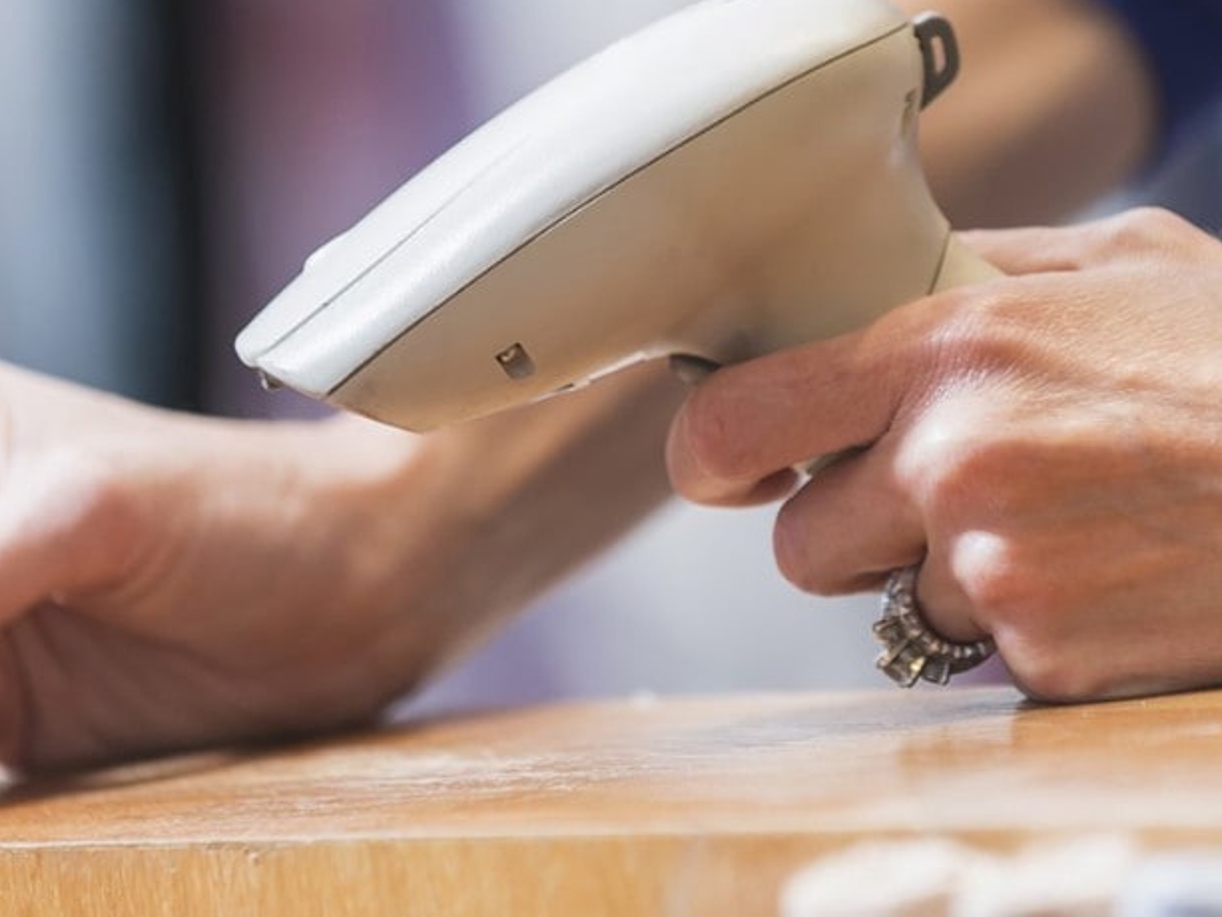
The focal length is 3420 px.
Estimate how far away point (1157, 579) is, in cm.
54.5
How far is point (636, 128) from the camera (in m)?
0.529
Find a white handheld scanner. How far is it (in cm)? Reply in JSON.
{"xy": [638, 218], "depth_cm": 53.5}
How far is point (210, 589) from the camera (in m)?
0.664
